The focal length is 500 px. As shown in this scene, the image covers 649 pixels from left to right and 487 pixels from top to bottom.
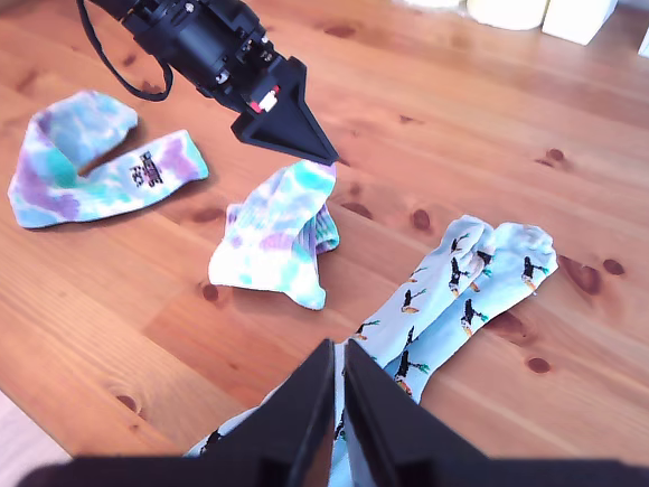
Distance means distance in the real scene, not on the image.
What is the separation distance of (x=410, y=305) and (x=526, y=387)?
9.2 cm

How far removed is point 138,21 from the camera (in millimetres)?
294

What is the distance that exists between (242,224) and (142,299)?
10.0 cm

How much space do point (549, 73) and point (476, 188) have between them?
200 mm

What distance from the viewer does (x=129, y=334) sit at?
1.249 feet

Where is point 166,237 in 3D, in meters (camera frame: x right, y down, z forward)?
(-0.136, -0.005, 0.438)

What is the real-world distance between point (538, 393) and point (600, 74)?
381 millimetres

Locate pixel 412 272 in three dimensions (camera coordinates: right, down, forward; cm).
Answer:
(6.9, 2.3, 39.7)

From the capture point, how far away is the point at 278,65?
0.289m

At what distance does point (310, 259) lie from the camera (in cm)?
36.1

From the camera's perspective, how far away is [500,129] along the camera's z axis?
0.496 meters

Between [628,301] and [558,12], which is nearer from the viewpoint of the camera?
[628,301]

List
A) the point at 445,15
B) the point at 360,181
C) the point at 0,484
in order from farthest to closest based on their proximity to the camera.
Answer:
the point at 445,15, the point at 360,181, the point at 0,484

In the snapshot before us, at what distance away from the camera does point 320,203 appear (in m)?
0.384

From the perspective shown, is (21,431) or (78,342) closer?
(21,431)

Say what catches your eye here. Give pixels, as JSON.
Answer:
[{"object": "flat tie-dye sock", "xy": [64, 195]}]

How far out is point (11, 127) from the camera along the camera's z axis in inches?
21.91

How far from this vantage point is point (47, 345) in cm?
37.9
